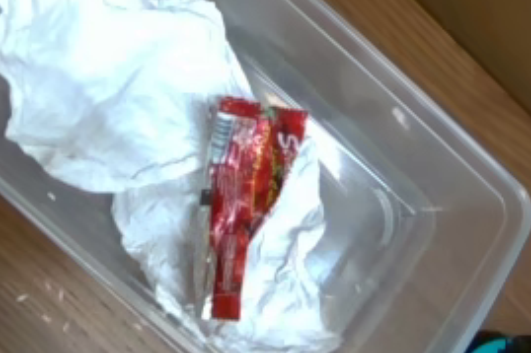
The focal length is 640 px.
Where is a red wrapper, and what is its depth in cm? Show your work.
Location: (257, 133)
Endpoints: (220, 317), (263, 106)
Size in pixels = √((263 − 220)² + (317 − 106)²) = 215 px
Physical size ≈ 13.2 cm
Depth = focal length × physical size ÷ size in pixels = 640 × 13.2 ÷ 215 = 39.3 cm
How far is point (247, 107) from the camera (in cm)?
40.7
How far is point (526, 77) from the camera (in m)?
0.477
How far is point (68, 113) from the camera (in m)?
0.397
